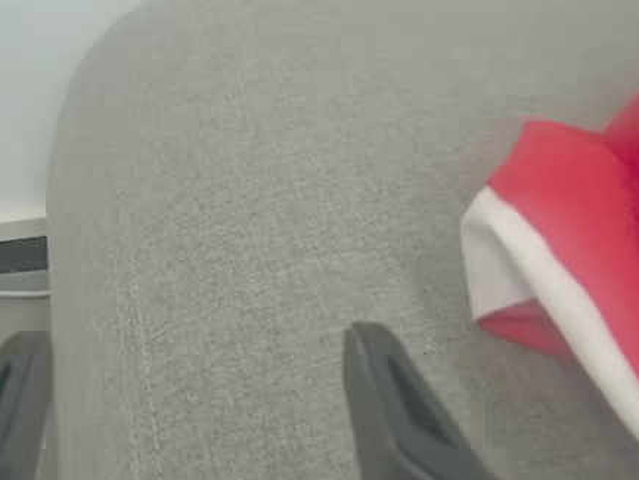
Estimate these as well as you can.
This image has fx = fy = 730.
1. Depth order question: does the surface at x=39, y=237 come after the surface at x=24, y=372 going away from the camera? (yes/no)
Yes.
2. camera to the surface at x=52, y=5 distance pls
51.3 centimetres.
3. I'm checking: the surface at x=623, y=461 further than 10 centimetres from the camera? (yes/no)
Yes.
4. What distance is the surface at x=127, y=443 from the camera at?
20.6 centimetres.
